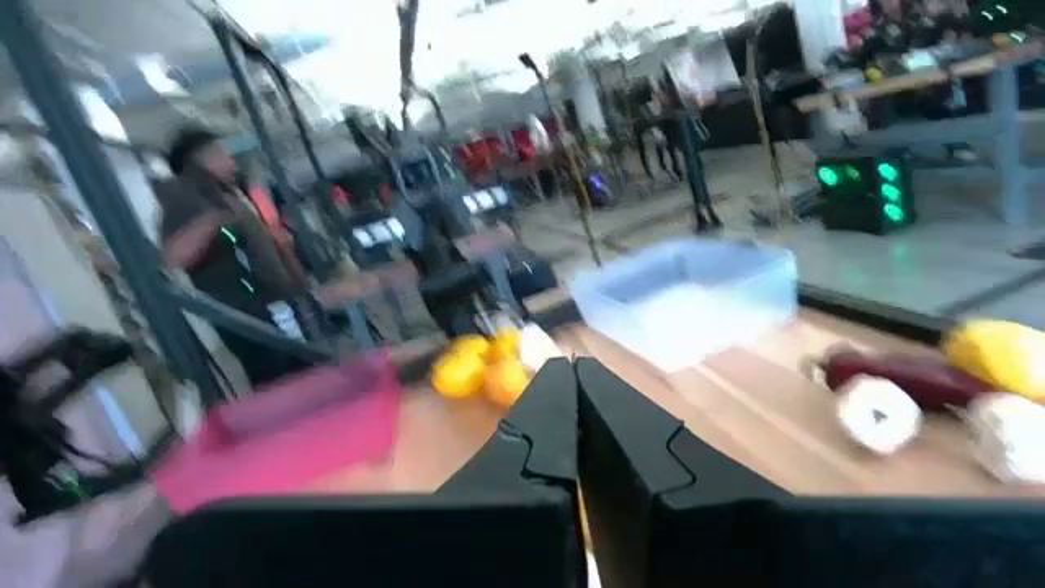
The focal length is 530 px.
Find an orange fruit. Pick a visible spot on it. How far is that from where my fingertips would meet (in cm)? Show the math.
Where the fingertips would meet: pixel (572, 382), depth ≈ 10.9 cm
Orange fruit: pixel (459, 369), depth ≈ 62.6 cm
Ahead = object depth - fingertip depth = 62.6 - 10.9 = 51.7 cm
Right of the fingertips ≈ -8.2 cm
Down from the fingertips ≈ 7.3 cm
Total distance = sqrt(ahead^2 + right^2 + down^2) = sqrt(51.7^2 + (-8.2)^2 + 7.3^2) = 52.9 cm
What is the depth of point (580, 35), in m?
4.140
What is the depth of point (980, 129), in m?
2.796
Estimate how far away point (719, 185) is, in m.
4.829
